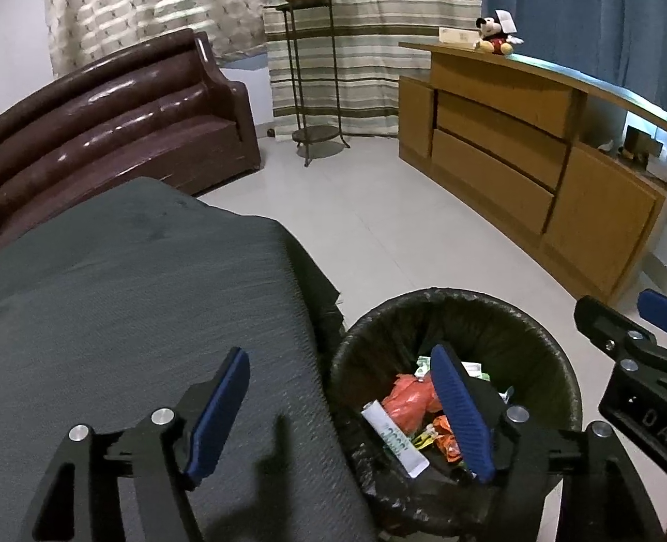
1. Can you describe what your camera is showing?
My gripper is over a black-lined bin with some trash in it, beside a dark cloth-covered surface, in a room with a sofa, curtains and a wooden cabinet.
2. Please compare the wooden cabinet at 515,152 and pixel 433,497 and say which is nearer to the camera.
Pixel 433,497.
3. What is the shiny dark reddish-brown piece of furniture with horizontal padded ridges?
A sofa
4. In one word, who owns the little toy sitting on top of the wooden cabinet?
Unknown
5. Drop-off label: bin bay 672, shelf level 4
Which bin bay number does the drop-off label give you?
The label gives bin bay 672.
